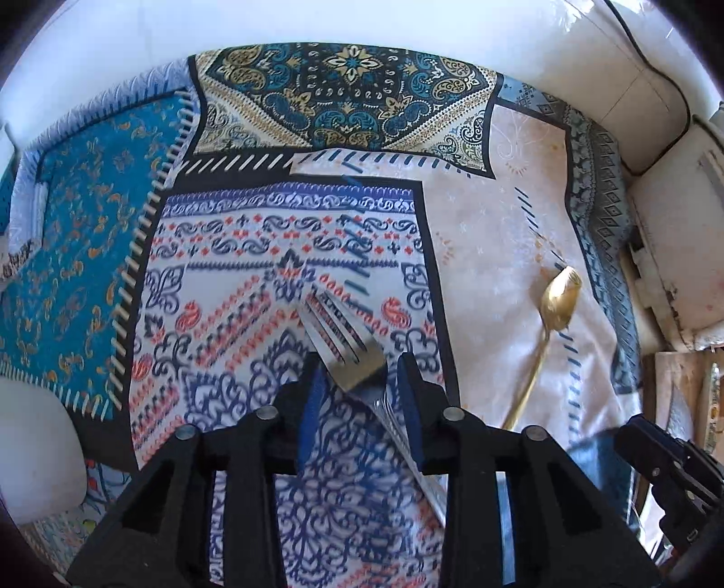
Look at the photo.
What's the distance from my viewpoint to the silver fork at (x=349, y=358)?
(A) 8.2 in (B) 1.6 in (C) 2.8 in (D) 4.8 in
(D) 4.8 in
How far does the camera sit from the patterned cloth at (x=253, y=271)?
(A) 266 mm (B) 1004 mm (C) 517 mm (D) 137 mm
(D) 137 mm
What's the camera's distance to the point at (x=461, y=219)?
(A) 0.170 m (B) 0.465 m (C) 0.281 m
(A) 0.170 m
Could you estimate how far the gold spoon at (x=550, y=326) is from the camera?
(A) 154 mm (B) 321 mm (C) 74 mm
(A) 154 mm
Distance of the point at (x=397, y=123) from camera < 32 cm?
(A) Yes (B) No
(A) Yes
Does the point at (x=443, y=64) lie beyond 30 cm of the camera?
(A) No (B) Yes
(A) No
